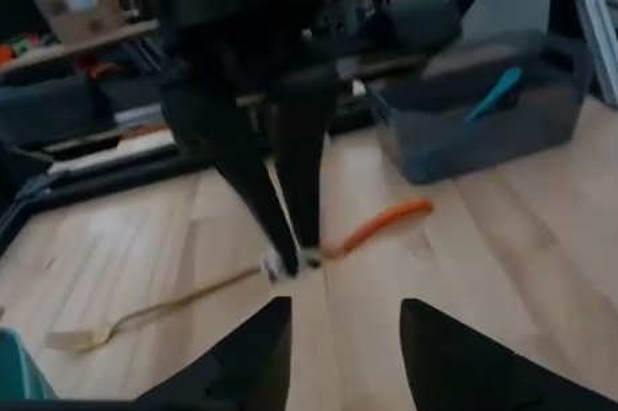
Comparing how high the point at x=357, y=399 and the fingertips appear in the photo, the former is lower.
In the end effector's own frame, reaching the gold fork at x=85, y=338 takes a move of 206 mm left, 145 mm down and 224 mm forward.
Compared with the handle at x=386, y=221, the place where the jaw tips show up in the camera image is lower.
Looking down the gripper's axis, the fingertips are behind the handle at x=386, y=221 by 293 mm.
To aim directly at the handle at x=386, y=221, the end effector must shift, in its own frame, down.
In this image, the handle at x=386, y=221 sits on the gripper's right.
